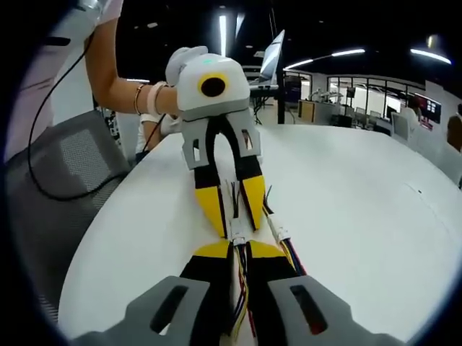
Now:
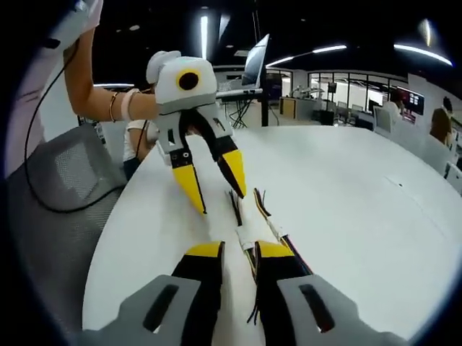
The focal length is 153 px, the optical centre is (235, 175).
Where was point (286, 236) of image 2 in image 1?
[287, 240]
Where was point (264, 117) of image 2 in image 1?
[280, 114]
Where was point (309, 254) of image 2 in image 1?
[314, 266]
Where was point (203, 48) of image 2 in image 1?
[223, 48]
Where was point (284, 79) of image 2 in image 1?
[303, 82]
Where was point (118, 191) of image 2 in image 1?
[119, 178]
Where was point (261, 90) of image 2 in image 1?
[277, 86]
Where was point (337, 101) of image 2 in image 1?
[355, 107]
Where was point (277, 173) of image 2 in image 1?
[288, 169]
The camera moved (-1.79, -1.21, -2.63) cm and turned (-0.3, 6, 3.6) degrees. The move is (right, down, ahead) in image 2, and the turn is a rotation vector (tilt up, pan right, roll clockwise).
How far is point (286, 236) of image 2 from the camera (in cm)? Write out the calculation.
In image 1: (287, 240)
Lens distortion: too large to triangulate
Depth ~ 15.2 cm
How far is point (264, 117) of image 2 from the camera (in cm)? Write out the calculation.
In image 1: (280, 114)
Lens distortion: too large to triangulate
Depth ~ 74.5 cm
